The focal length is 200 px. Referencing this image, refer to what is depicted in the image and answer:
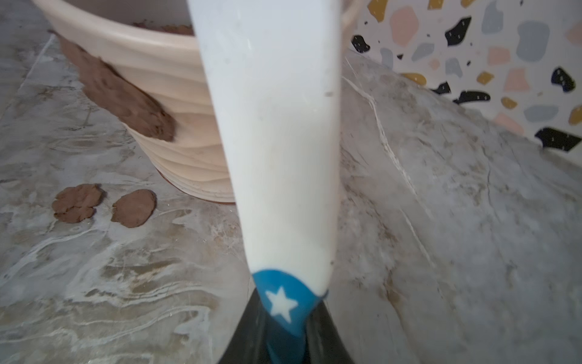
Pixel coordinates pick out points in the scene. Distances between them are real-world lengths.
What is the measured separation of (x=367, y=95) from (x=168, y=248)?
0.372 metres

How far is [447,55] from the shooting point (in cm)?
38.0

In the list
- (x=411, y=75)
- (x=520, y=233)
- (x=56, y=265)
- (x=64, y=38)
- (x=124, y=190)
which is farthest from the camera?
(x=411, y=75)

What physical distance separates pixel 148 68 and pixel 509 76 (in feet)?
1.737

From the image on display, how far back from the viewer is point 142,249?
0.661ft

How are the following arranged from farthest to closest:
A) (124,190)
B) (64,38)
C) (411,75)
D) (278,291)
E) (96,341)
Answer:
(411,75), (124,190), (96,341), (64,38), (278,291)

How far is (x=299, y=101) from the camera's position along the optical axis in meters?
0.049

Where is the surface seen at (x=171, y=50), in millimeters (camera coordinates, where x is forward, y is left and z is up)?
(83, 47, 49)

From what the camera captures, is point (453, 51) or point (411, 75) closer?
point (453, 51)

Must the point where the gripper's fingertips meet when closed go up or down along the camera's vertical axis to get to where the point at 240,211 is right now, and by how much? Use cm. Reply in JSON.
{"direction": "up", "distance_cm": 4.1}

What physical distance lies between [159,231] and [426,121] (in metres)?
0.421

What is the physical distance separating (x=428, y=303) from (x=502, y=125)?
37.7cm

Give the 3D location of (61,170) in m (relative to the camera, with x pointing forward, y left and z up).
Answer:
(0.233, 0.258, 0.011)

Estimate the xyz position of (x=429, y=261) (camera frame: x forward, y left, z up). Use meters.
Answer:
(0.228, -0.160, -0.085)

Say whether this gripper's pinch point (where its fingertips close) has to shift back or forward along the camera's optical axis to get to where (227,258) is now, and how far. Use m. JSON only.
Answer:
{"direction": "forward", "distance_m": 0.111}

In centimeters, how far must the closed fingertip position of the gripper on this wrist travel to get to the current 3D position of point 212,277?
12.9

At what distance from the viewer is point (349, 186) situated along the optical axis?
266 mm

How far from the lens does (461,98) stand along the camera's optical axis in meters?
0.403

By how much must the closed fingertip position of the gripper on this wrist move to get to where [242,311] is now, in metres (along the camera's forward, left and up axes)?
(0.090, 0.041, -0.060)

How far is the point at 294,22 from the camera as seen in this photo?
1.74 inches

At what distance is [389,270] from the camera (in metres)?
0.218

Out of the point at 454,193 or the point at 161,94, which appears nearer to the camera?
the point at 161,94

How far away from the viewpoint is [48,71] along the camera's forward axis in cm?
30.9

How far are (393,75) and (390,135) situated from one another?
164 millimetres

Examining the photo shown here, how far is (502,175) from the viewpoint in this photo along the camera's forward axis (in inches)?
12.12

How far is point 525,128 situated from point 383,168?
1.063 feet

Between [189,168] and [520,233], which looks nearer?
[189,168]
